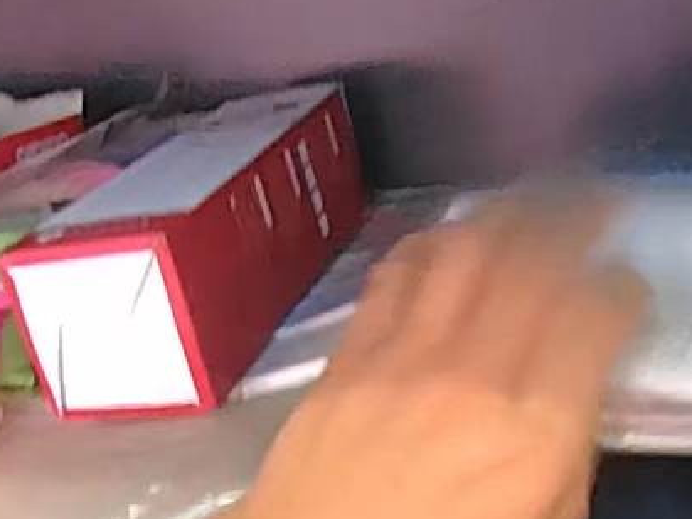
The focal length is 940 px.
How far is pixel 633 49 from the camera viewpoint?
1.749ft

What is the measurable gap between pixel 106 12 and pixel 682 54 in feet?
1.163

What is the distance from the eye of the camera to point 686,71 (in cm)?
52.1

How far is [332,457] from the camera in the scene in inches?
9.77

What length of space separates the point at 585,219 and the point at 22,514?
0.728ft

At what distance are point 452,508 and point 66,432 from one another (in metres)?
0.190

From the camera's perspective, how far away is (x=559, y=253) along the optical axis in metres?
0.259

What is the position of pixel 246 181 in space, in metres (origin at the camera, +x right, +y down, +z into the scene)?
(-0.040, -0.032, 0.383)

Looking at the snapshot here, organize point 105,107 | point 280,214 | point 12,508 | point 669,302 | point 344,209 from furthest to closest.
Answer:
point 105,107, point 344,209, point 280,214, point 12,508, point 669,302

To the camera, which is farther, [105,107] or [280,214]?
[105,107]

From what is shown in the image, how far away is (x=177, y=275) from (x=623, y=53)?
1.071 ft

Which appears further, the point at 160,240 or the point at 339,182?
the point at 339,182

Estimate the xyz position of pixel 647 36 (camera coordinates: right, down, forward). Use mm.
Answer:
(170, -126, 530)

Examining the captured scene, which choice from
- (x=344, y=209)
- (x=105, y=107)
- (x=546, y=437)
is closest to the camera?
(x=546, y=437)

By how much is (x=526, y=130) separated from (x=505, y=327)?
0.328 m

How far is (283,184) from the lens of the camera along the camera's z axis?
42.0 cm

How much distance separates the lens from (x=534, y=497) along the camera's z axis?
23.5 centimetres

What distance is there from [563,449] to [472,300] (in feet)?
0.151

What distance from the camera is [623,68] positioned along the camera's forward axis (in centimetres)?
53.5

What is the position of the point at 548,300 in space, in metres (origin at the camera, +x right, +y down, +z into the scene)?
(0.054, 0.011, 0.251)

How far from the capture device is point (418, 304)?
265 mm

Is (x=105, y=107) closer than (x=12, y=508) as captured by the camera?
No

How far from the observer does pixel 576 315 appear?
249mm
